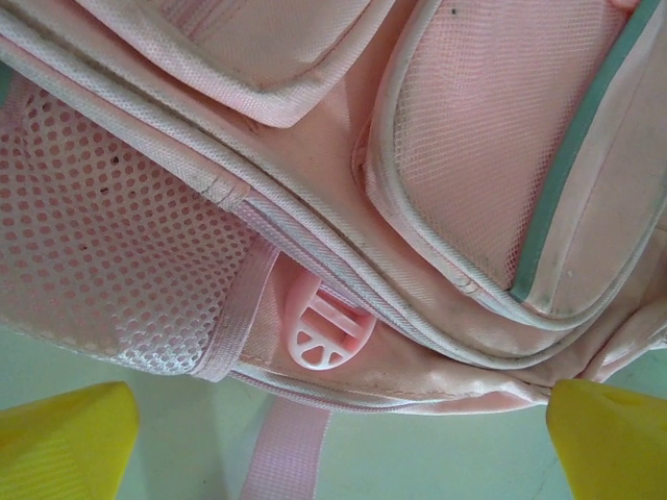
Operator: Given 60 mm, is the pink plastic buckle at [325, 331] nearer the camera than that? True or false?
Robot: False
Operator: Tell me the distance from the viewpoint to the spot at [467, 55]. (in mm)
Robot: 137 mm
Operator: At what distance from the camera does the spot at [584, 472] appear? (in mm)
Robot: 82 mm
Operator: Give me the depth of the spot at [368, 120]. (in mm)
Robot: 126 mm
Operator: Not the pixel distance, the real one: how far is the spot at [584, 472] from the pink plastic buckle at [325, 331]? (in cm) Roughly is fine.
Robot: 8 cm
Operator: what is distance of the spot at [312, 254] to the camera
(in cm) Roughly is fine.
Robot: 12 cm
